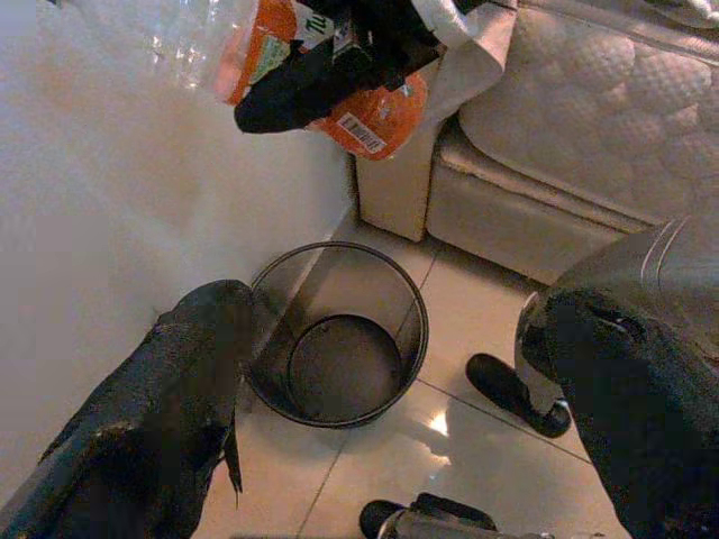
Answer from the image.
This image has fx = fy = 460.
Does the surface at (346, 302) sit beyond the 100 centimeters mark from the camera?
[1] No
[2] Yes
[1]
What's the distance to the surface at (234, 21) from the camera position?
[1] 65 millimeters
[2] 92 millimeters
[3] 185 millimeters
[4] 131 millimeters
[3]
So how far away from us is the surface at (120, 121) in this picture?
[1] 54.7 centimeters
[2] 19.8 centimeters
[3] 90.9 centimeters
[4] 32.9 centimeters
[4]
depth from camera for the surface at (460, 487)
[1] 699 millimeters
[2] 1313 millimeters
[1]
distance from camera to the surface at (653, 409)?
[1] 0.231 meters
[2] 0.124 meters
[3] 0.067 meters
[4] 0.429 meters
[3]
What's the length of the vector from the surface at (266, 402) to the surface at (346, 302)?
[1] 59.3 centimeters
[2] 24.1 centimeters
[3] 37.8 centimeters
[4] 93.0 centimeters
[2]
